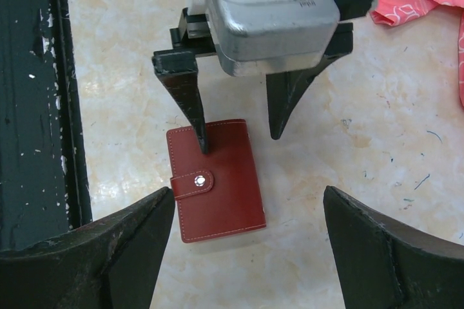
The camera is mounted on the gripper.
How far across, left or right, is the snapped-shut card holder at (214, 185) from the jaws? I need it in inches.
For the snapped-shut card holder at (214, 185): 1.3 in left.
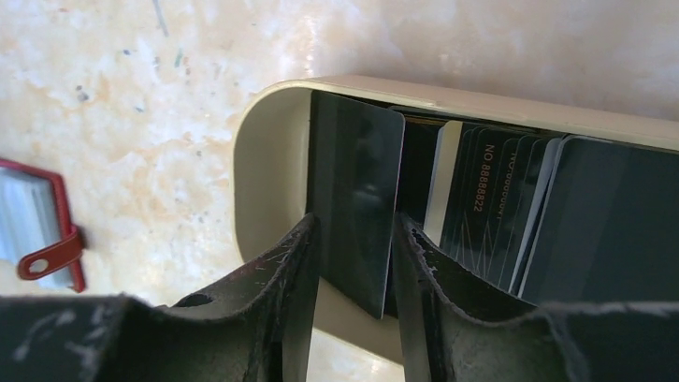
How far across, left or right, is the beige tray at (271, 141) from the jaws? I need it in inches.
For the beige tray at (271, 141): 1.4 in left.
